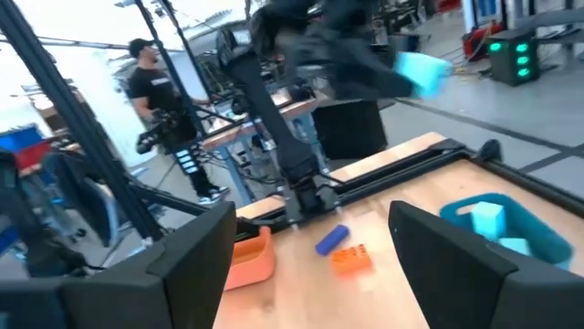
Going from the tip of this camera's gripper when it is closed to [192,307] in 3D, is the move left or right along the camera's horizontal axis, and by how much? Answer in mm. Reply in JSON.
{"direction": "left", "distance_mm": 33}

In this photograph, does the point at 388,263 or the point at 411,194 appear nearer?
the point at 388,263

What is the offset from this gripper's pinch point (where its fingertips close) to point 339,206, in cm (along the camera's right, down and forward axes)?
(10.2, 8.6, 56.8)

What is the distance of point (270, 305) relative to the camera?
49.5 cm

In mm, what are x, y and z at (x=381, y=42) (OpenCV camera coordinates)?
(107, -140, 343)

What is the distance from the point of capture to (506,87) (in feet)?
10.128

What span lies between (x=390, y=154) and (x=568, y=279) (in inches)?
30.54

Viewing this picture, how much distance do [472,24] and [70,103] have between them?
209.51 inches

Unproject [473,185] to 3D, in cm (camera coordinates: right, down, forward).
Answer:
(36.0, 4.8, 57.5)

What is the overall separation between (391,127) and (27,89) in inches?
201.89

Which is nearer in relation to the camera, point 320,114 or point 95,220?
point 95,220

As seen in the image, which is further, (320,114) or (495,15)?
(495,15)

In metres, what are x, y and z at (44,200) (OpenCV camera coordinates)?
(-2.645, 0.417, 3.101)

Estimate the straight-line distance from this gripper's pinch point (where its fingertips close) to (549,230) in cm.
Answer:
40.1

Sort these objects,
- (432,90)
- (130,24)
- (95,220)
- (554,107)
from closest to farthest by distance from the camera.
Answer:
1. (432,90)
2. (95,220)
3. (554,107)
4. (130,24)

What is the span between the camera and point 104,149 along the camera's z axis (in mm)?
587

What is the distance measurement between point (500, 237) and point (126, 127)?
5343mm

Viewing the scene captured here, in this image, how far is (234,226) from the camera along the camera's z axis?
0.098 meters

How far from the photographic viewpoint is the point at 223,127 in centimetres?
201.3

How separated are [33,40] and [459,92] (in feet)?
12.586

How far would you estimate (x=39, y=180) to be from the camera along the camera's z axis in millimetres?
3060

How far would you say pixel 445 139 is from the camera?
2.399 feet

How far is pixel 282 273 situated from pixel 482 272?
527mm

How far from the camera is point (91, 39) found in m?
4.140

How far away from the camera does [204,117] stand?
7.129 ft

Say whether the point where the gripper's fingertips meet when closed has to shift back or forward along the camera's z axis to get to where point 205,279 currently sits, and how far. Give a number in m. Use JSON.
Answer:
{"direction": "back", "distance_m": 0.035}

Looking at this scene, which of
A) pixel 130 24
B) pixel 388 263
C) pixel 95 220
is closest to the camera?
pixel 388 263
